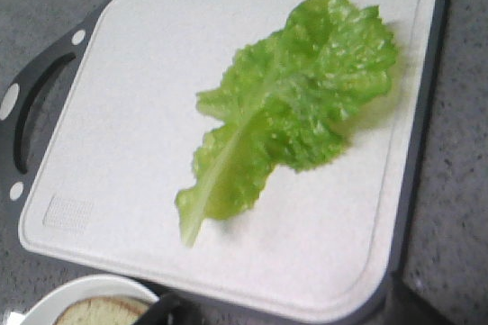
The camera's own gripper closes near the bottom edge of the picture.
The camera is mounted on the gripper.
What left/right and up/down correction puts the lettuce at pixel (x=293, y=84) dead ahead of the jaws? In centimeters, please. Round it. Say it as you would aloud.
Answer:
right one centimetre, up five centimetres
Looking down the gripper's axis, how far ahead of the tips is the lettuce? In centimeters, please. Round it. Say it as you would aloud.
Answer:
sixteen centimetres
fingertips—the thick bread distance? In centimeters, please. Round it. Say it as you would aloud.
Answer:
seventeen centimetres
